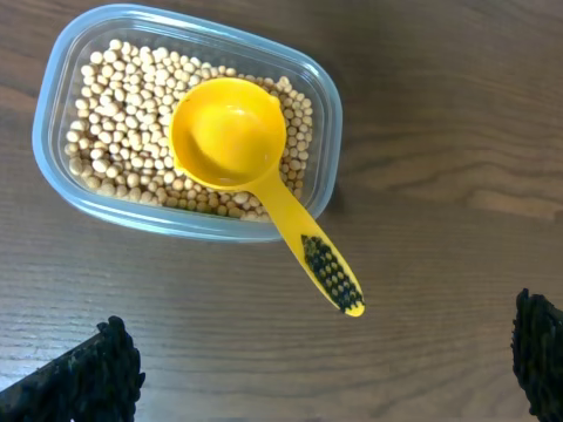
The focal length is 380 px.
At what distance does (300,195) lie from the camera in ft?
0.79

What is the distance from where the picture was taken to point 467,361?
316mm

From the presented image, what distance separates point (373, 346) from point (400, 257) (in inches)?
2.96

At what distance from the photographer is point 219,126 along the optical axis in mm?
237

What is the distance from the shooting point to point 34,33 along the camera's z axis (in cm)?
26.6

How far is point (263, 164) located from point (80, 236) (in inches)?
5.35

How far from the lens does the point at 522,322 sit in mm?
88

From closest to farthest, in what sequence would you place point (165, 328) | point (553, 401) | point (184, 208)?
1. point (553, 401)
2. point (184, 208)
3. point (165, 328)

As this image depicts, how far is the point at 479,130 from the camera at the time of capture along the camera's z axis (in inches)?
13.52

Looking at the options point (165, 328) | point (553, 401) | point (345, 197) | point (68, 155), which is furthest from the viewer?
point (345, 197)

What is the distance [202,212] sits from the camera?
0.756ft

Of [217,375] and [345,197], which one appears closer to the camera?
[217,375]

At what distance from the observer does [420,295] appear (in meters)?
0.31

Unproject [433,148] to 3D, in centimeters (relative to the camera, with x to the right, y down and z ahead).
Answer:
(13.6, -5.6, 33.0)

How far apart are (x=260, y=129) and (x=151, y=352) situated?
16.6 centimetres

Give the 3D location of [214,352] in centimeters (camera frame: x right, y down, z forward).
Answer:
(-4.7, 9.9, 27.1)

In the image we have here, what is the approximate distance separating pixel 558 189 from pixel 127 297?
0.40 metres

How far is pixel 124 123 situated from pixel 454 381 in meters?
0.32

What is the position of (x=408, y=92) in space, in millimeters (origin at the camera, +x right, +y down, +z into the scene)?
(113, -106, 329)

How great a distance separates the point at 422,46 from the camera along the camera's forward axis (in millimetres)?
337

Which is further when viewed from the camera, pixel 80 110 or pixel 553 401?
pixel 80 110

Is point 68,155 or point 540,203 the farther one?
point 540,203

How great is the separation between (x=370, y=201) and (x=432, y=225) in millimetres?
63
